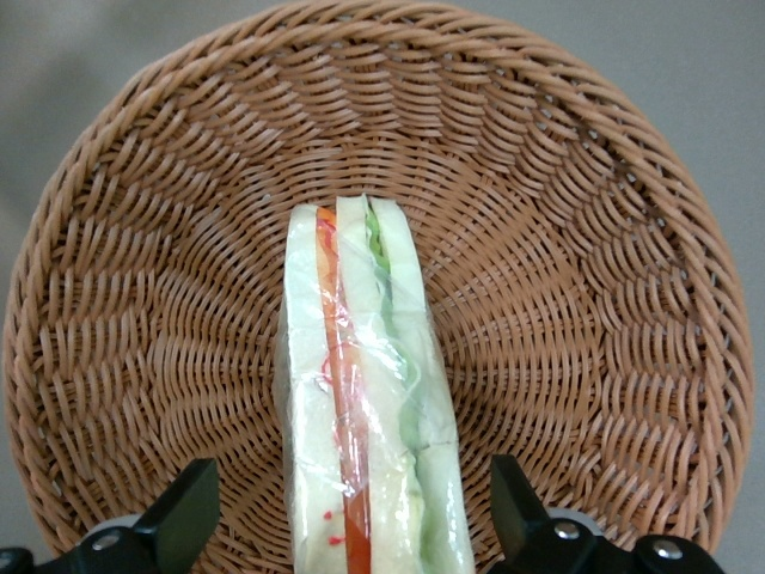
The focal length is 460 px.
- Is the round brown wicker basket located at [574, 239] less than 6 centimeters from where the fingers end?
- no
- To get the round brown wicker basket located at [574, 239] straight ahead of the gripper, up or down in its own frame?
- up
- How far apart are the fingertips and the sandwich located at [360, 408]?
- 3.5 centimeters
